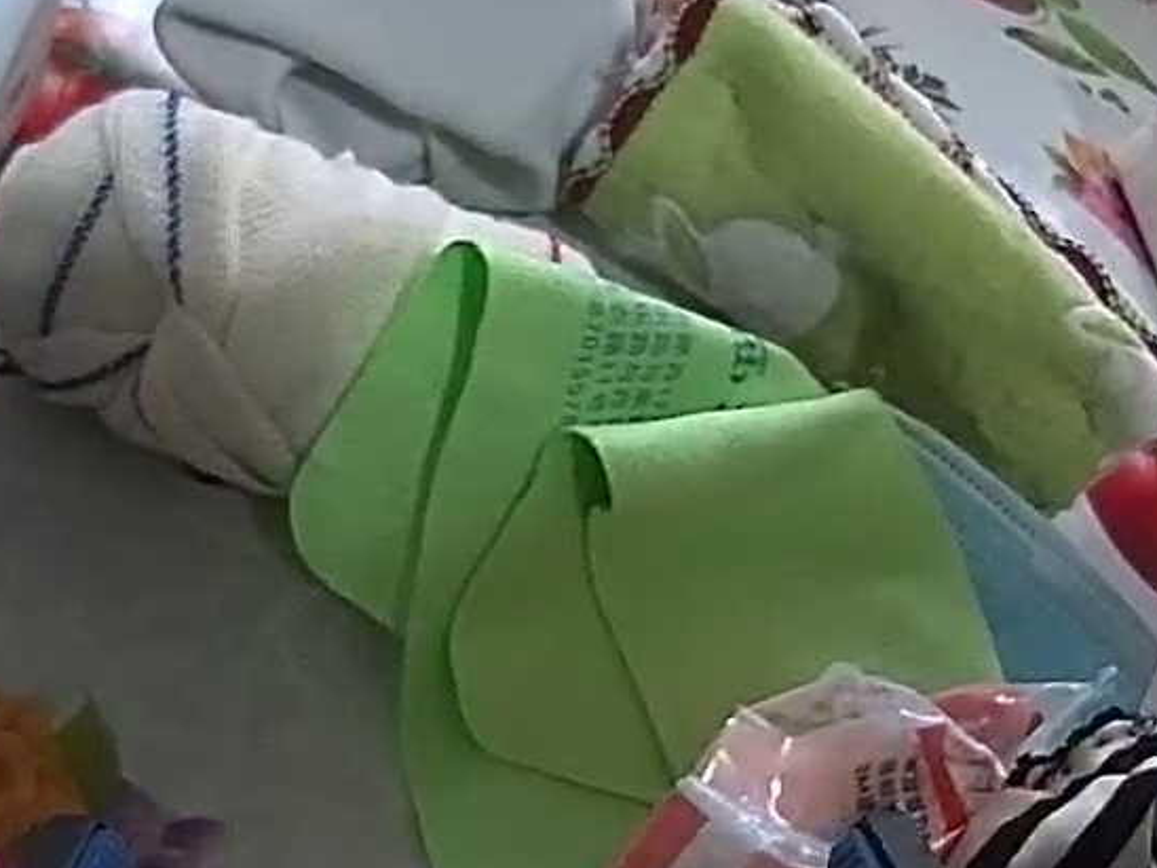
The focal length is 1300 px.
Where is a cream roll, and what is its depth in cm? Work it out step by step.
Location: (184, 290)
Opposite edges: (176, 460), (303, 145)
Span in the image = sqrt((303 - 176)^2 + (460 - 145)^2) = 340 px
Actual span ≈ 4.3 cm
Depth = focal length * actual span / span in the image = 1300 * 4.3 / 340 = 16.4 cm
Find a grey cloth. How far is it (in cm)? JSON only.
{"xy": [416, 15], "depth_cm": 19.9}
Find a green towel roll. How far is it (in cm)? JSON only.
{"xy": [860, 248], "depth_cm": 20.1}
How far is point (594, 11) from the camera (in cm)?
20.1
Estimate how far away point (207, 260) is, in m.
0.151
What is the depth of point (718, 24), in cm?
19.7
